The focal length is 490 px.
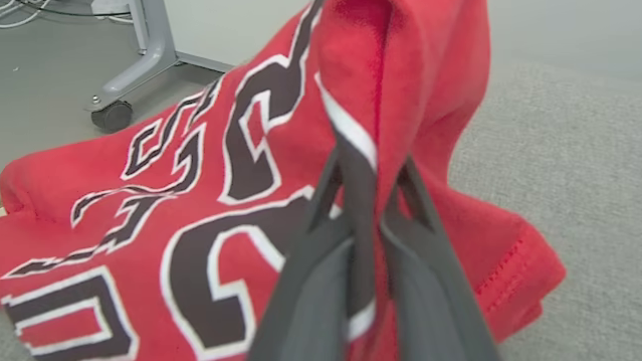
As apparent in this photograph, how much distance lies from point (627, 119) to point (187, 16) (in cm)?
79.7

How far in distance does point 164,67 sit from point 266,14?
270 millimetres

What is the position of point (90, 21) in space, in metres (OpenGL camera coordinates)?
(-0.556, 0.387, -1.231)

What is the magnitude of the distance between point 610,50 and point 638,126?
376mm

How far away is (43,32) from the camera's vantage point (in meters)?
1.205

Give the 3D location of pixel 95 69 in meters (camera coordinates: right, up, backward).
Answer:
(-0.467, 0.233, -1.071)

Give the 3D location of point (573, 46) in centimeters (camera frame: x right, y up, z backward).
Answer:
(33.4, 17.5, -60.2)

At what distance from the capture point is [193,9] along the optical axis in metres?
0.888

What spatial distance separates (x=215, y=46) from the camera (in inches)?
36.23

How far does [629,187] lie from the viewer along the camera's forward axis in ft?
0.780

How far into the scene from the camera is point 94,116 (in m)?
0.917

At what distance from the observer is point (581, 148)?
266 millimetres

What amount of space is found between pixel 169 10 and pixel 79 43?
1.164 feet

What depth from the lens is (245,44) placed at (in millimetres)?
878

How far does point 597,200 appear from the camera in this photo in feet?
0.763

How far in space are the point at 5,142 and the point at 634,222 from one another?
0.989 m

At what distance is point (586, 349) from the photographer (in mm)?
179
